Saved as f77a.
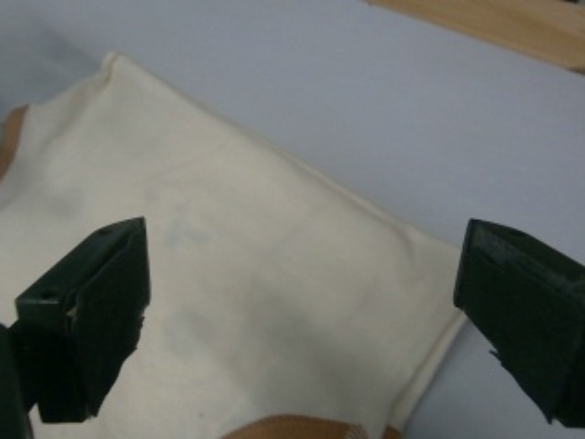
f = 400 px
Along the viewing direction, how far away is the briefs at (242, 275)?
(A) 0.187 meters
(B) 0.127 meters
(A)
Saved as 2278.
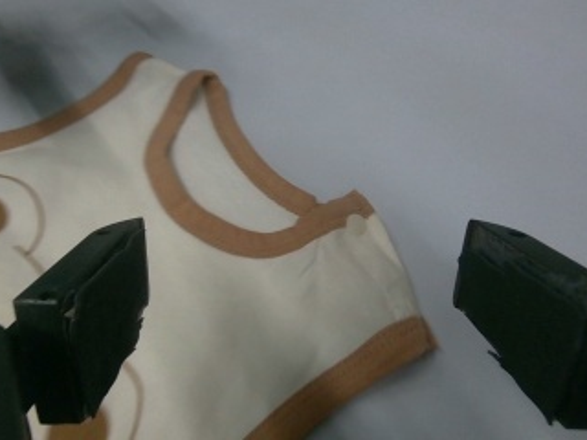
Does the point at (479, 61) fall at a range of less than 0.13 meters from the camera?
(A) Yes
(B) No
(B)
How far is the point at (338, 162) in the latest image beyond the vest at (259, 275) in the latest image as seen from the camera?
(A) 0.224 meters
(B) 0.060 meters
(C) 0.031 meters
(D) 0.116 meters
(C)
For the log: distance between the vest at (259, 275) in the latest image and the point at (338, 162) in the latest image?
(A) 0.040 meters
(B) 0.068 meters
(B)
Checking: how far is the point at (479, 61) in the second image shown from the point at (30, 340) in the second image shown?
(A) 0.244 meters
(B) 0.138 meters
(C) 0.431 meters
(A)
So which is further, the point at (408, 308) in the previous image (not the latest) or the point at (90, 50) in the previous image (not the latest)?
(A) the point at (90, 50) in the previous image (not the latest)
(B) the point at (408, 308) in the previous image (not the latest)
(A)
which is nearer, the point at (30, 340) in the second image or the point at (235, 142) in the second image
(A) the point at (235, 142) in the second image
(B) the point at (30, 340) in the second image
(B)
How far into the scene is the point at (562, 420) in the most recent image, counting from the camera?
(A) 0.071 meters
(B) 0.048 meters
(A)
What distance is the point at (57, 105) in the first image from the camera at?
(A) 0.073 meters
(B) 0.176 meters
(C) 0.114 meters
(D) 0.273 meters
(D)
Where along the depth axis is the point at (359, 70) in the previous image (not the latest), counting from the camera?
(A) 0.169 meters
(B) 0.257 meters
(B)
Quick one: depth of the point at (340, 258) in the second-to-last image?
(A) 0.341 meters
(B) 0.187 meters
(B)
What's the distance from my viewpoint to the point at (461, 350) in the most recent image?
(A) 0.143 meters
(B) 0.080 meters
(A)
